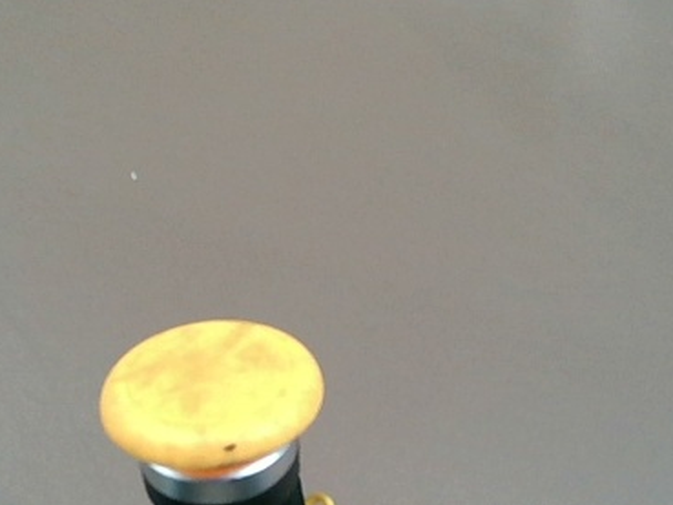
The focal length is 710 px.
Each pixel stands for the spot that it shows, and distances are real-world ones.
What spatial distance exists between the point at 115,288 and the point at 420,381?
12.2 cm

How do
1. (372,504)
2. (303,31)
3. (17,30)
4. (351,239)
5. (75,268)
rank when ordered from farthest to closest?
(303,31) > (17,30) > (351,239) > (75,268) > (372,504)

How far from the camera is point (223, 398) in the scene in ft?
0.377

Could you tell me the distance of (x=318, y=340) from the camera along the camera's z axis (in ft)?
0.887

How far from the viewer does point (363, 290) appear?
288mm

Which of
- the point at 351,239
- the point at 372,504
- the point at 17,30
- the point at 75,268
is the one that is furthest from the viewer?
the point at 17,30

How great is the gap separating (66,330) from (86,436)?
0.044 metres

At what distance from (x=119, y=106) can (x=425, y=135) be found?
14.5 cm

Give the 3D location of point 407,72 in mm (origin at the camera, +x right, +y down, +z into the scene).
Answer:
(36, -92, 379)

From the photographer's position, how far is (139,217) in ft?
0.959

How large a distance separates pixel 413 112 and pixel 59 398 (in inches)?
8.56

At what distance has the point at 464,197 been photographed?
330 millimetres

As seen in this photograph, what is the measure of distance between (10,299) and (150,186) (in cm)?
7.7

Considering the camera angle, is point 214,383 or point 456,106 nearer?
point 214,383

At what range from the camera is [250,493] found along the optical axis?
0.383 ft

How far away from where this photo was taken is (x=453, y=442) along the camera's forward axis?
0.832 ft

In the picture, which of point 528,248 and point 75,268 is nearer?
point 75,268

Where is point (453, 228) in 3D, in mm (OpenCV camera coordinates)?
(51, -10, 317)

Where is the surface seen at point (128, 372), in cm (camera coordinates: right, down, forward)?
(-3.7, 2.1, 12.1)

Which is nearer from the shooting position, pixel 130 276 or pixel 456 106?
pixel 130 276

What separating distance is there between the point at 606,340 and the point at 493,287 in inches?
1.97

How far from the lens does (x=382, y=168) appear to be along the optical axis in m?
0.333

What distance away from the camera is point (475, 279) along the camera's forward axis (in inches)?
11.87
